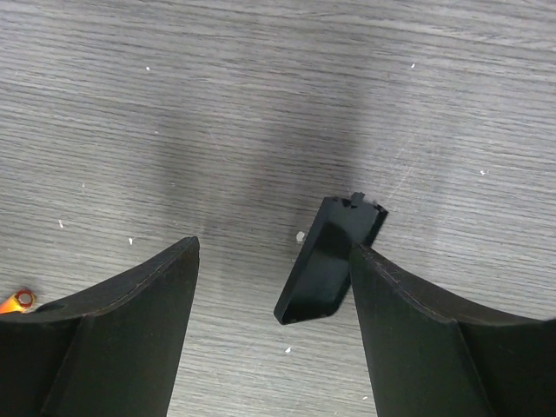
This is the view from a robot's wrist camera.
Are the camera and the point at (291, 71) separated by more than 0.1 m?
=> yes
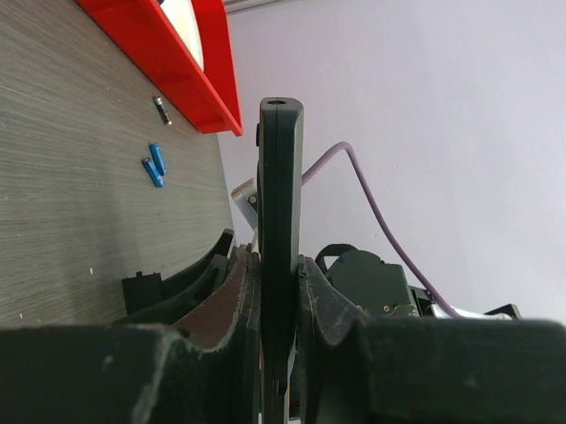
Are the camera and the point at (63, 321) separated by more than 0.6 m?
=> no
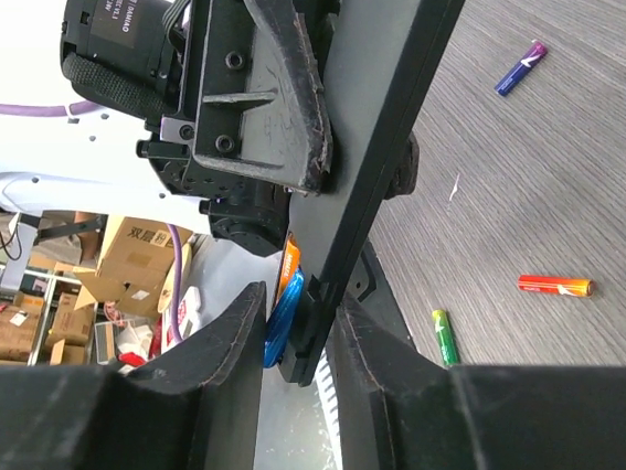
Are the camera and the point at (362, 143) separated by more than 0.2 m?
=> no
